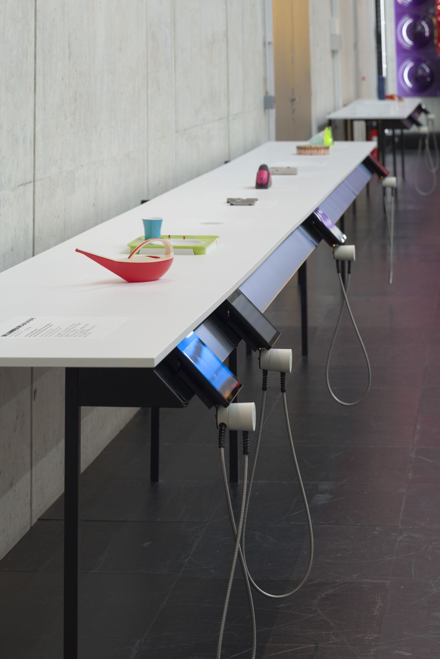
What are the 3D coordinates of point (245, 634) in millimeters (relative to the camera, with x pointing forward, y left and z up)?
(2088, -61, -742)

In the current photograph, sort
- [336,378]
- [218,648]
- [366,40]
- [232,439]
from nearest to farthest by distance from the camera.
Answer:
1. [218,648]
2. [232,439]
3. [336,378]
4. [366,40]

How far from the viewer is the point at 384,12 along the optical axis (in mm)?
14750

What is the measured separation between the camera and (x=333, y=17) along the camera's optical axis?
10234mm

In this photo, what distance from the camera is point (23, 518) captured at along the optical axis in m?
2.63

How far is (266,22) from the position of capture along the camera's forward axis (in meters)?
6.70

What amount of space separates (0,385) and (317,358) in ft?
7.09

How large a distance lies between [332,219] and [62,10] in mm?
1354

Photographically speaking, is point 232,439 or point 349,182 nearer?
point 232,439

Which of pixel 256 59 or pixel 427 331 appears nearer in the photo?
pixel 427 331

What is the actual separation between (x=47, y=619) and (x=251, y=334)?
897 millimetres

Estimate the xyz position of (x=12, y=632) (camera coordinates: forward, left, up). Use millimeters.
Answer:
(2135, 515, -754)

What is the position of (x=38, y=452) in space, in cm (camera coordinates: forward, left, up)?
(271, 57, -39)

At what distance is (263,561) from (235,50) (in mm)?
4140

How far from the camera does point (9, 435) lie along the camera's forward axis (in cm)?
248

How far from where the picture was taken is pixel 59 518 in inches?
108

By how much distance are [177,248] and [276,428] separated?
123cm

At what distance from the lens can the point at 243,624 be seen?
83.9 inches

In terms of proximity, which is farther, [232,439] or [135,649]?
[232,439]

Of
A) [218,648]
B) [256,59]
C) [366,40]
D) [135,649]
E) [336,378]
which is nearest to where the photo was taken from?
[218,648]

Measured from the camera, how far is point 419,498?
9.05 ft

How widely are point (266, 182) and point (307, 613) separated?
206cm

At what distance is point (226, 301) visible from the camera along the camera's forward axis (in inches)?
81.3
